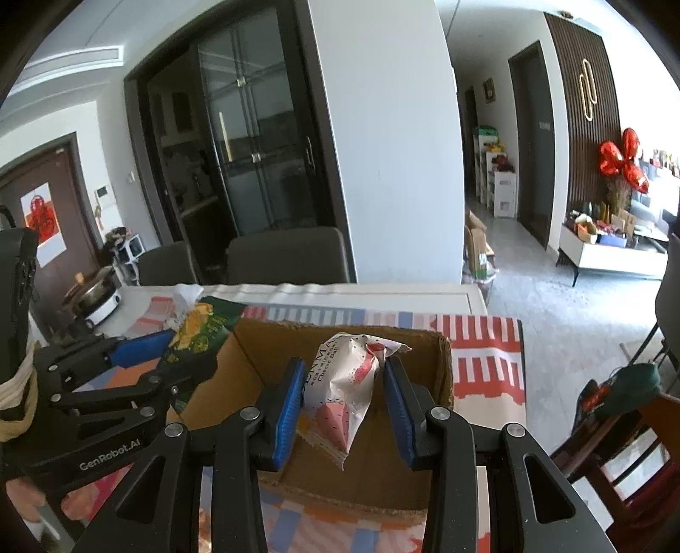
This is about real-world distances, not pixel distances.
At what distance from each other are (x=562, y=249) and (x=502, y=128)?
2.077m

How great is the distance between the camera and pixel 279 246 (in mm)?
672

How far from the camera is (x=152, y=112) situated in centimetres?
126.0

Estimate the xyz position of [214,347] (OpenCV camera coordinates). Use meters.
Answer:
(-0.081, 0.034, 0.148)

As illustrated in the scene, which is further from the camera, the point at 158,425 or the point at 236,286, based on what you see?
the point at 236,286

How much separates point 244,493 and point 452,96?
4.279 feet

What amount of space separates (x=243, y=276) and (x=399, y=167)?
848 mm

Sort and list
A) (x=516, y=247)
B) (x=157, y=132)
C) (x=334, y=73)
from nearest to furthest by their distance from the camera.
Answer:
(x=334, y=73) < (x=157, y=132) < (x=516, y=247)

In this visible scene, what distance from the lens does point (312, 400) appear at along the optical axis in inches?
4.03

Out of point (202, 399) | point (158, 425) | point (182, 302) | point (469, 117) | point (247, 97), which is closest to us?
point (158, 425)

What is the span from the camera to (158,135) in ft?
4.588

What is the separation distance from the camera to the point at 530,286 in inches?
62.46

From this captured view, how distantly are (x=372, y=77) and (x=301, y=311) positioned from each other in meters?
1.075

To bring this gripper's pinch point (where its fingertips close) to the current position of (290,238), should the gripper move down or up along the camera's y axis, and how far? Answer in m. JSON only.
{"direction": "up", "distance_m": 0.180}

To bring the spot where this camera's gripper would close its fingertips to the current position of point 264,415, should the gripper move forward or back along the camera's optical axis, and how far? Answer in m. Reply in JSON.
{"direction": "back", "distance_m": 0.056}

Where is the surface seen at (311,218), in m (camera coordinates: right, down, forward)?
(-0.189, -0.429, 1.469)

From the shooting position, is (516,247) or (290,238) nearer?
(290,238)

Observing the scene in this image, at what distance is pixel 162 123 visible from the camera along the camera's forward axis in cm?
163.1

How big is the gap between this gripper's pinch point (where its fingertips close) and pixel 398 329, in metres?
0.101

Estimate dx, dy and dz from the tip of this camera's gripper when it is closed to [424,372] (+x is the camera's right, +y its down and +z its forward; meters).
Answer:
(0.076, 0.039, 0.105)

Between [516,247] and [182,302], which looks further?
[516,247]

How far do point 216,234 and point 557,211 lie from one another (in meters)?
3.215

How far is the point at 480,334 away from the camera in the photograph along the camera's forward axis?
1.278 ft

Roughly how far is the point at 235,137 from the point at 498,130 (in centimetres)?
339.7

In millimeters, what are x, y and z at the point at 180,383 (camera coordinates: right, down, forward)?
(-89, 49, 117)

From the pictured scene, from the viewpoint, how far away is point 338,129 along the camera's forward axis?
1044 mm

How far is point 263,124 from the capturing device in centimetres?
118.8
